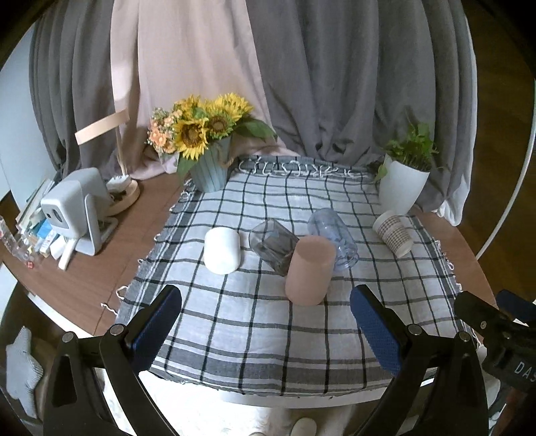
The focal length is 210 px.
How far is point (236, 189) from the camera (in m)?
0.586
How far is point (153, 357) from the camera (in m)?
0.067
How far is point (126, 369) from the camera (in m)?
0.044
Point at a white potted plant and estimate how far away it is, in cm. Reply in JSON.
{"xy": [402, 186], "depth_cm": 44.8}
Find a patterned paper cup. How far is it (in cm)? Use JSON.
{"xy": [393, 232], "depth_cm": 38.3}
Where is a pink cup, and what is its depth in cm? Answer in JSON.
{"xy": [309, 273], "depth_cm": 27.0}
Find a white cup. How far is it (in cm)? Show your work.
Position in the image: (222, 250)
Edges: (222, 226), (222, 275)
Size in pixels = 275 - 226 = 49 px
Physical size ≈ 8.6 cm
Distance from the camera = focal length * physical size / size in pixels = 210 * 8.6 / 49 = 36.9 cm
